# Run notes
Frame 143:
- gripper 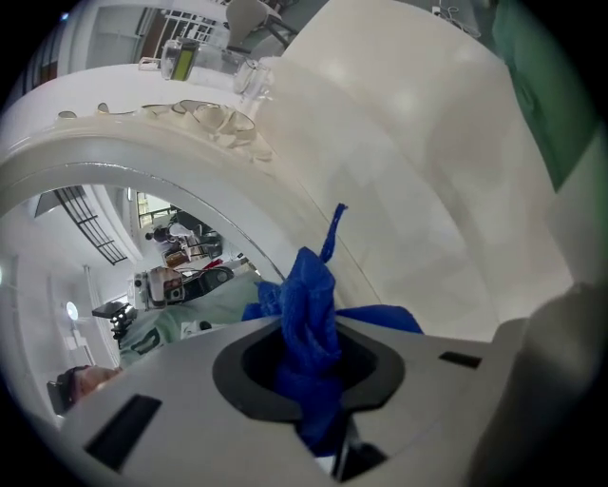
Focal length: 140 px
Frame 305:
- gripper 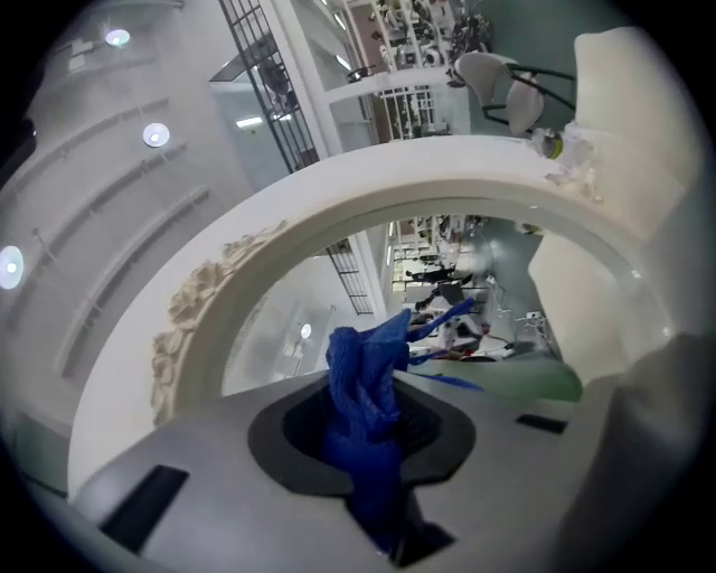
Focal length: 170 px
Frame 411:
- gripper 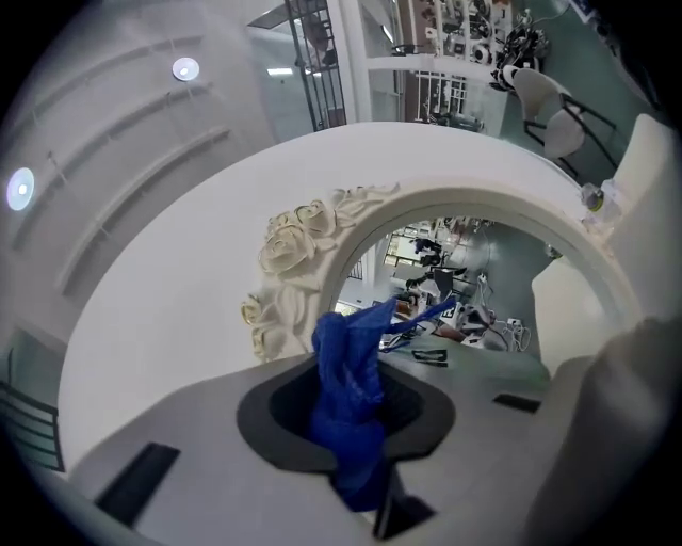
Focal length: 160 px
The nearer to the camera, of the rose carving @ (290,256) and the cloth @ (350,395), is the cloth.
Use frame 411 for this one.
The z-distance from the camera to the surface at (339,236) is 6.7 inches.
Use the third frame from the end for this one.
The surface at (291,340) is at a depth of 3.0 inches.
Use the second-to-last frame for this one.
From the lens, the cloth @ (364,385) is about 3.4 inches away.
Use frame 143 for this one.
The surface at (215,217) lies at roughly 5.1 inches from the camera.
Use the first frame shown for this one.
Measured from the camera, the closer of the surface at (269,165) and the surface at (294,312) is the surface at (294,312).
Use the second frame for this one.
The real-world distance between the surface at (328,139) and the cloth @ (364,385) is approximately 137.1 inches.
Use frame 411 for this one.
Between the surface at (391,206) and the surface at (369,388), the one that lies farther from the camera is the surface at (391,206).
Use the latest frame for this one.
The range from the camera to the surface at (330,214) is 6.9 inches.
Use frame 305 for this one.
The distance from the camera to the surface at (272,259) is 9.2 inches.
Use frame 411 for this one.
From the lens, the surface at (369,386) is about 2.9 inches away.
